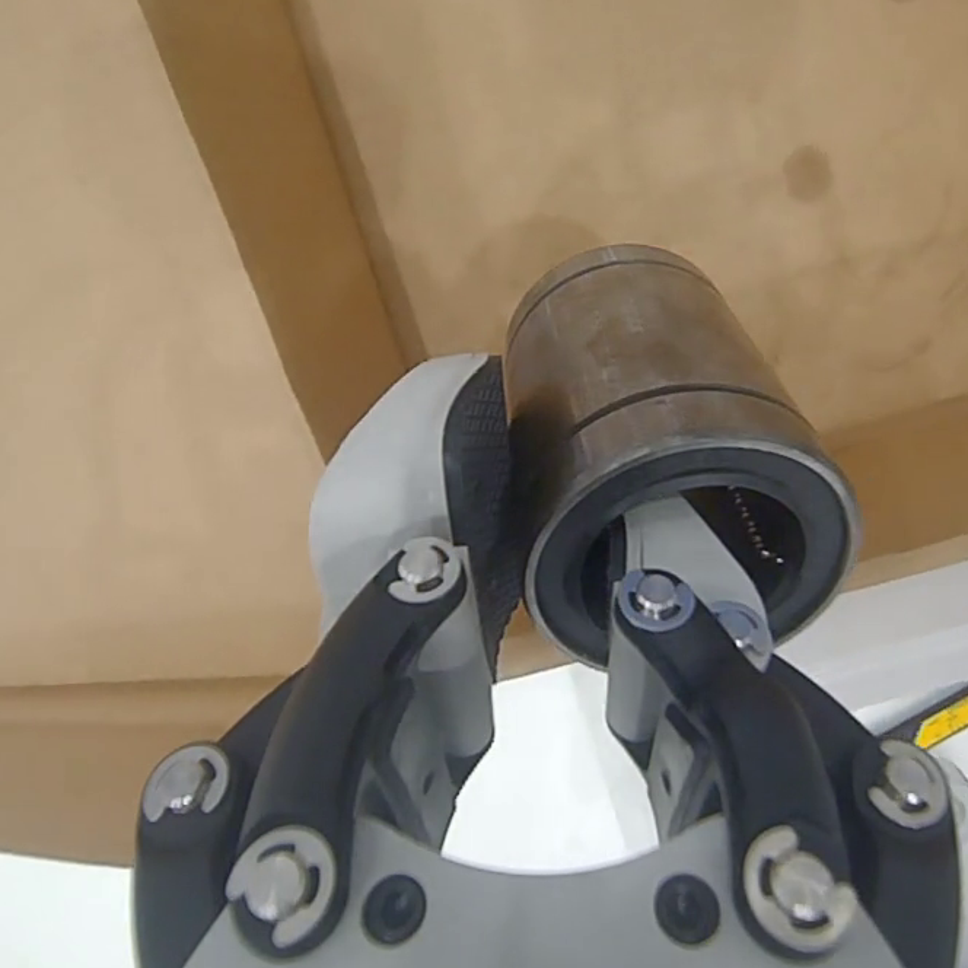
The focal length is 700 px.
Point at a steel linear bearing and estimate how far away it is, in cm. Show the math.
Position in the image: (642, 388)
Edges: (510, 473), (809, 423)
Span in pixels = √((809 - 510)² + (473 - 423)²) = 303 px
Actual span ≈ 5.1 cm
Distance = focal length · actual span / span in pixels = 700 · 5.1 / 303 = 11.8 cm
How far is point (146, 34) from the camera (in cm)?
13.5
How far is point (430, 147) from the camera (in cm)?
20.4
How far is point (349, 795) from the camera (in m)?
0.070
